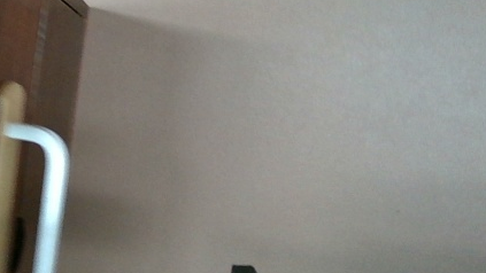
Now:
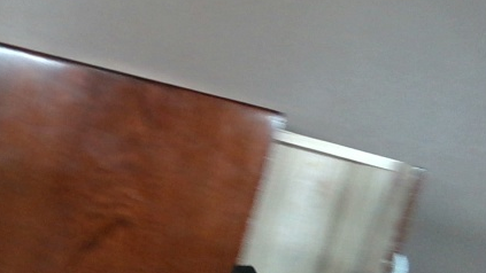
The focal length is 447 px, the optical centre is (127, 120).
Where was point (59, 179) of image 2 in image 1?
out of view
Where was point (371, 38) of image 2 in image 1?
out of view
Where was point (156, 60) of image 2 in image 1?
out of view
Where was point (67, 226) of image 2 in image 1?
out of view
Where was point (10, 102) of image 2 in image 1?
out of view
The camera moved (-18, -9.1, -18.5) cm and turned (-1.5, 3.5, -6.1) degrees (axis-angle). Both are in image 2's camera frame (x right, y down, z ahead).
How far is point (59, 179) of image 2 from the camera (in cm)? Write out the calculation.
Match in image 1: out of view, so can't triangulate
Estimated depth ≈ 36.3 cm
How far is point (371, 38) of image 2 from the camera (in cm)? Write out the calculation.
Match in image 1: out of view, so can't triangulate
Estimated depth ≈ 53.7 cm
